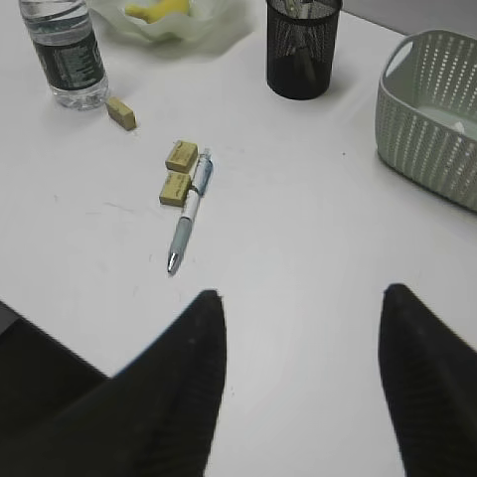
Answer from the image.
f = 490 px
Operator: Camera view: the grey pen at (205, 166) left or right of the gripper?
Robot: left
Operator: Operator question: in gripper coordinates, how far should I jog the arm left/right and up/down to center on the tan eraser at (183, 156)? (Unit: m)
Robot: left by 0.113 m and down by 0.068 m
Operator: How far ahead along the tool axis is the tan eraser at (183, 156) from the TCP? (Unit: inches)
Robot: ~14.4 in
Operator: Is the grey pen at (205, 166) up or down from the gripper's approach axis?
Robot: down
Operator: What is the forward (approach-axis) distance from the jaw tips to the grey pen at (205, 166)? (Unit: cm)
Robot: ~36.5 cm
